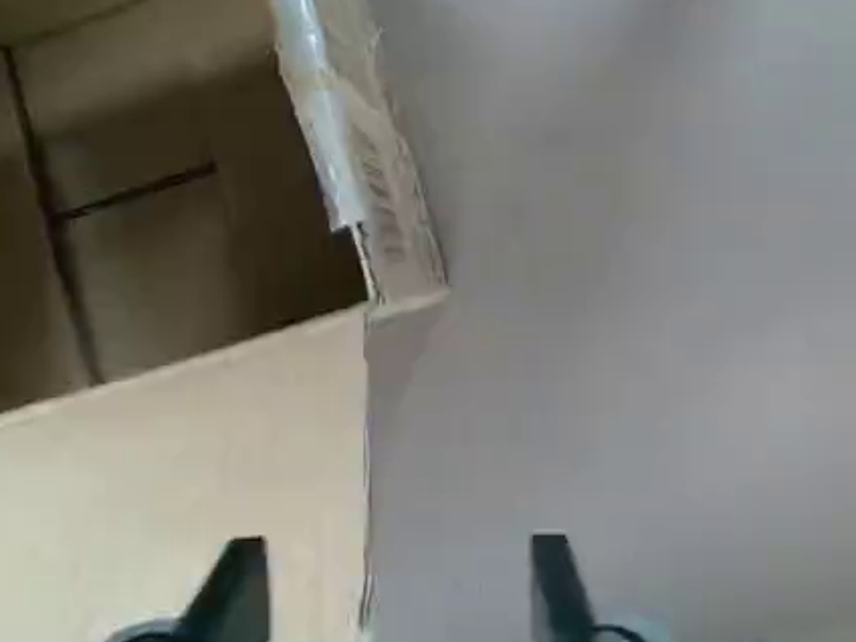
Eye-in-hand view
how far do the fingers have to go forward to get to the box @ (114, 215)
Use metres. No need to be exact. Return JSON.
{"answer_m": 0.35}
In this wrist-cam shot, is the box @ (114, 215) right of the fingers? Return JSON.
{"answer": false}
